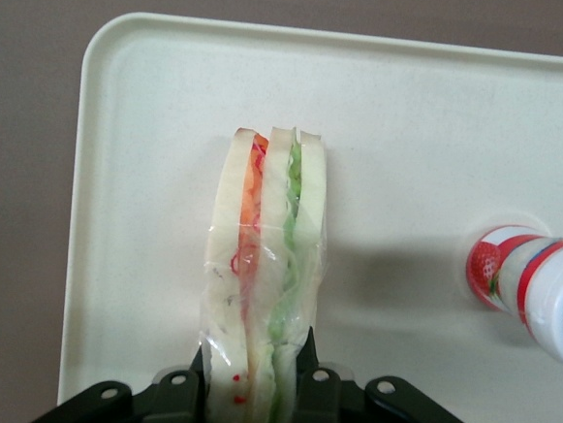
depth at the cup at <533, 291>: 15.2 centimeters
measured depth of the sandwich at <267, 291>: 14.2 centimeters
lens-to-tray at <406, 115> distance: 21.3 centimeters
point-to-point distance the tray at <406, 115>–the cup at <533, 291>: 11.1 centimeters
Euclidean distance the sandwich at <267, 291> to the spot at <328, 308>: 9.2 centimeters
